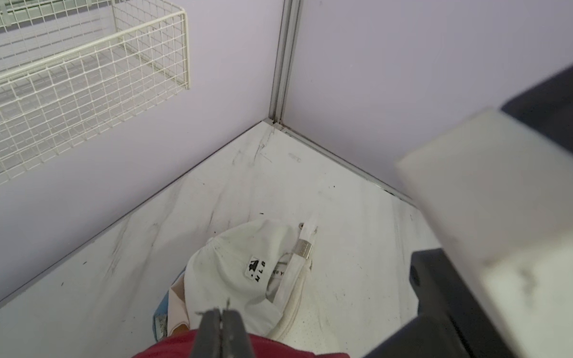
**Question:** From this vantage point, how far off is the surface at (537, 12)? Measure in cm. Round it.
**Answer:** 53 cm

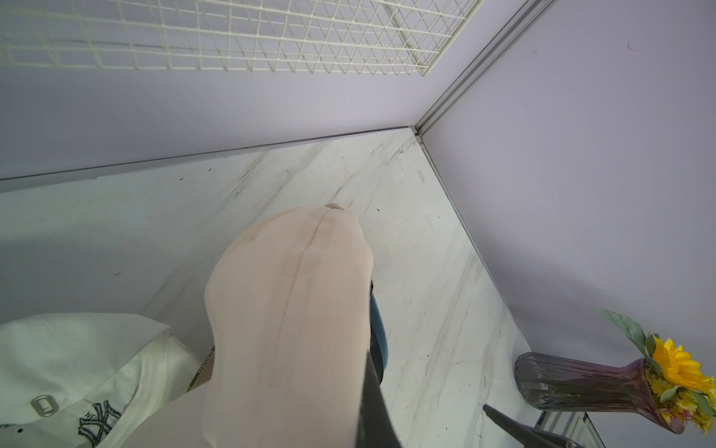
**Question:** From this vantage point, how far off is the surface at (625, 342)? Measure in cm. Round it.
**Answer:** 51 cm

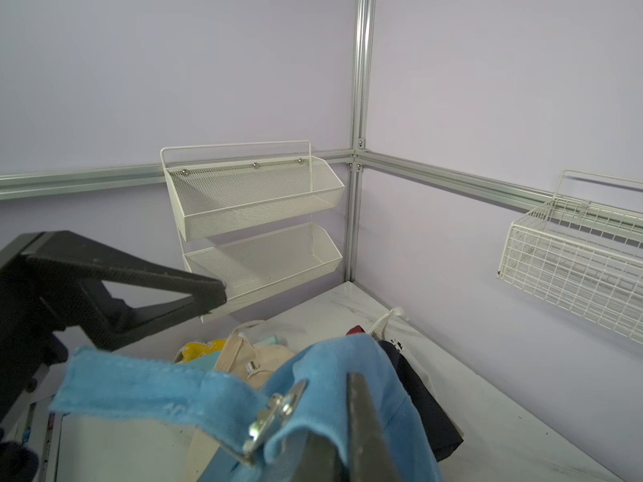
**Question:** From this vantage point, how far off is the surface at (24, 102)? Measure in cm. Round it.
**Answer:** 41 cm

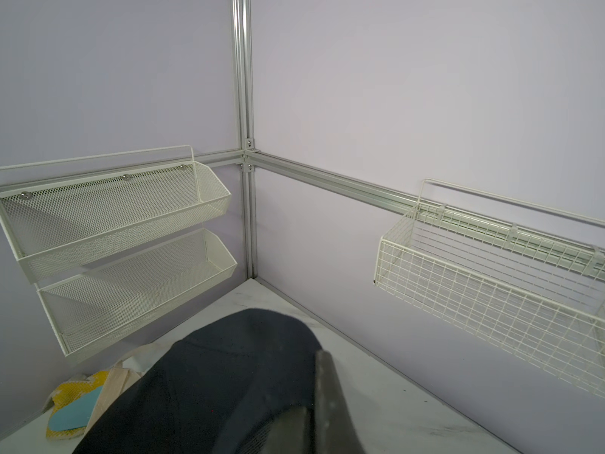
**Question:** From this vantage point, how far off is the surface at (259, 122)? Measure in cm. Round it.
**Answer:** 67 cm

